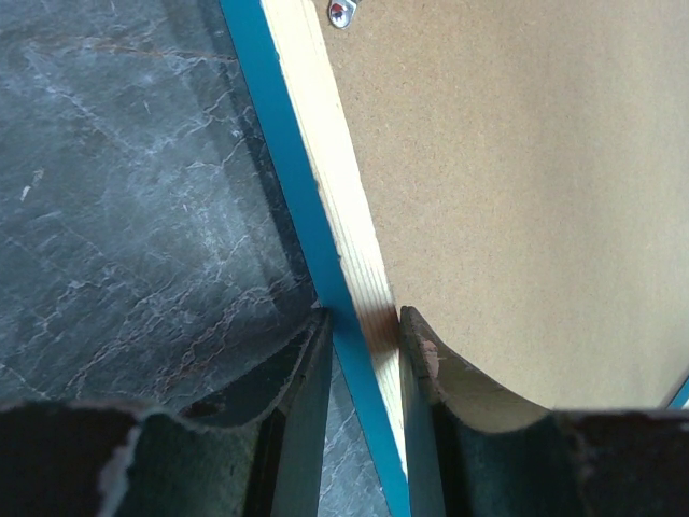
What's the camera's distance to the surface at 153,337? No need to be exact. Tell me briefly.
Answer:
The surface at 153,337 sits about 0.12 m away.
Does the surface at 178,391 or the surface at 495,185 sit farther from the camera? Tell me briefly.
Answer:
I'd go with the surface at 495,185.
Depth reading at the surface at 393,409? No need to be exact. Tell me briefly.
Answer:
0.16 m from the camera.
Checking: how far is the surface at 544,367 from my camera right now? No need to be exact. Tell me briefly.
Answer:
0.22 m.
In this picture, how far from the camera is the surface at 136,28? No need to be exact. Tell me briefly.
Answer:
I'd estimate 0.11 m.
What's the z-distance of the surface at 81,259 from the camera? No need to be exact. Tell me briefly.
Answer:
Maybe 0.11 m.
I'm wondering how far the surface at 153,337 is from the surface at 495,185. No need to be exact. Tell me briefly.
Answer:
They're about 0.13 m apart.
